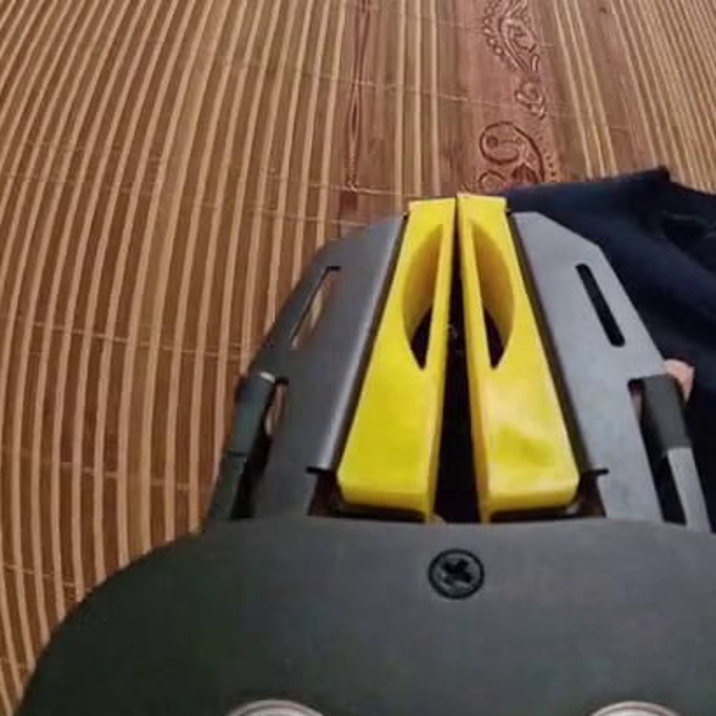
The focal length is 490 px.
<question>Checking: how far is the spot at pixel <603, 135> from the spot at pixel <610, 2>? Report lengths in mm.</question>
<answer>Estimated: 171 millimeters.</answer>
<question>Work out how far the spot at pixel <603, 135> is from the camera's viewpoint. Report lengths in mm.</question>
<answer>Depth: 320 millimeters.</answer>
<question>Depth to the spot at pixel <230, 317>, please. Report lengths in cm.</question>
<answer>The depth is 27.3 centimeters.</answer>
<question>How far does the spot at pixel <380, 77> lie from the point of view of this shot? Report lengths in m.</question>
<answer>Close to 0.301 meters.</answer>
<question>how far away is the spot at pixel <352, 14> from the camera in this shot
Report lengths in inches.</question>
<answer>Close to 11.9 inches.</answer>
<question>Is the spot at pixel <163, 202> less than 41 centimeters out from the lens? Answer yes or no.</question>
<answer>Yes</answer>
